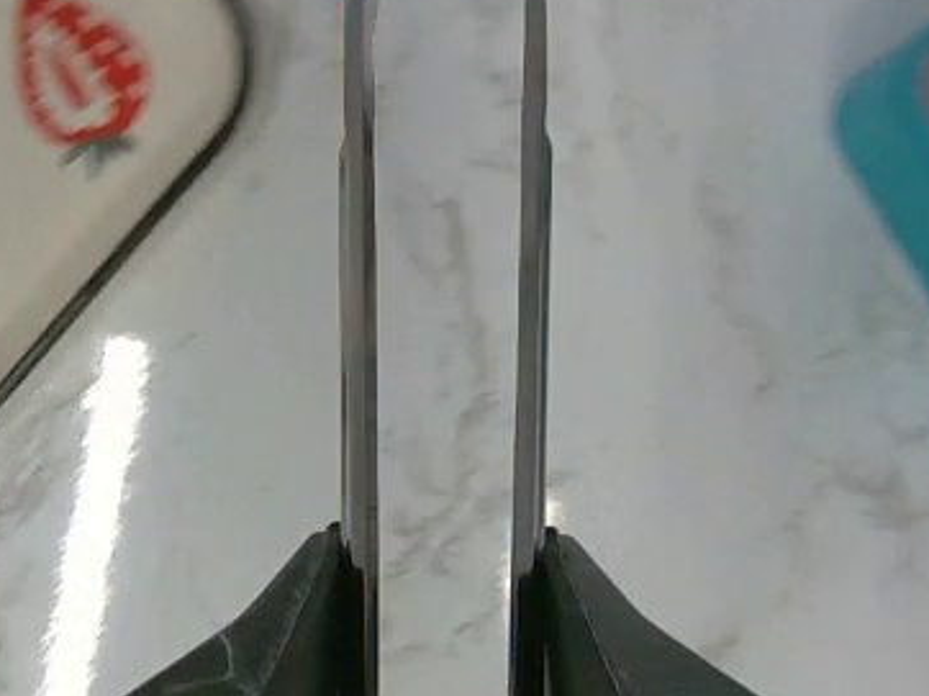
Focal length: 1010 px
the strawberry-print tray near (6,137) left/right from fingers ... 15.9 cm to the left
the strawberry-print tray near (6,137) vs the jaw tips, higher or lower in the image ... higher
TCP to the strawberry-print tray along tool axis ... 23.3 cm
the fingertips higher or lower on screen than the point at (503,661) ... higher
